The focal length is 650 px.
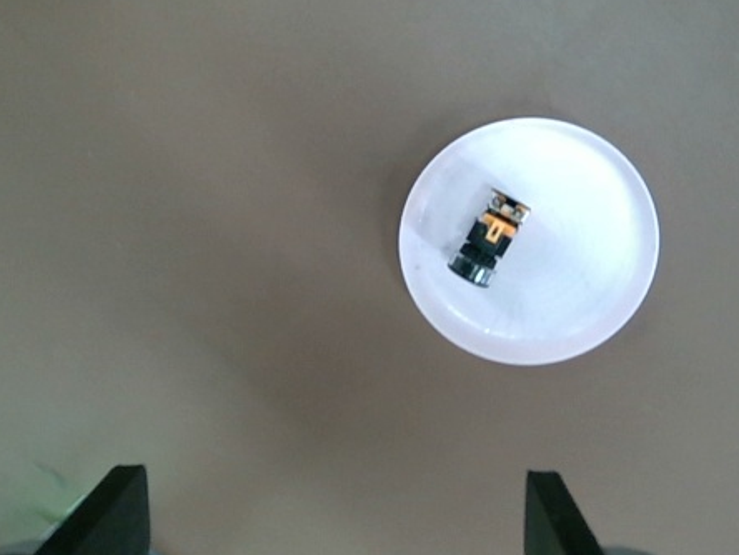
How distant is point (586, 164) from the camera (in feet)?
1.479

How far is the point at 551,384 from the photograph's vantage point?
515 mm

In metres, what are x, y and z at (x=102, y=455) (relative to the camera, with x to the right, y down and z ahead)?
(-0.254, 0.169, 0.624)

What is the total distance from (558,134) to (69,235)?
41.1 cm

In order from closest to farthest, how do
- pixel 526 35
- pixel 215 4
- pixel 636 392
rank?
pixel 526 35 < pixel 215 4 < pixel 636 392

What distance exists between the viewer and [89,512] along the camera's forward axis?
0.130 meters

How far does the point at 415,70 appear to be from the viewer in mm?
459

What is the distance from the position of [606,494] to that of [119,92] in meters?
0.513

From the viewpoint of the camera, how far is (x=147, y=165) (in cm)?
52.1

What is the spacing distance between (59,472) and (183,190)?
32.5 centimetres

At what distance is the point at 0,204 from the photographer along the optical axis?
1.832 ft

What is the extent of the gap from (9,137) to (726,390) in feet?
2.008

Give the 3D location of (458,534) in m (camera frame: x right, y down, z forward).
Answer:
(0.079, 0.227, 0.576)

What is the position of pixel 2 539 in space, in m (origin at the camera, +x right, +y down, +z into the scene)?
(-0.381, 0.271, 0.684)

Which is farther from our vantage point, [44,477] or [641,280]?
[44,477]

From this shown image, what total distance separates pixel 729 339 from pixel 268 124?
38.5 centimetres

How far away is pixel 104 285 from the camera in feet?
1.853

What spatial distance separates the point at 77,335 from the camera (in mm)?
587

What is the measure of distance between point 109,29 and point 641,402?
0.507 meters

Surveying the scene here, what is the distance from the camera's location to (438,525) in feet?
1.894

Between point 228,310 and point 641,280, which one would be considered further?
point 228,310

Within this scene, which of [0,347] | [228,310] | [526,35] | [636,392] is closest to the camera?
[526,35]

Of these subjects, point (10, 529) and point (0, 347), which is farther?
point (10, 529)
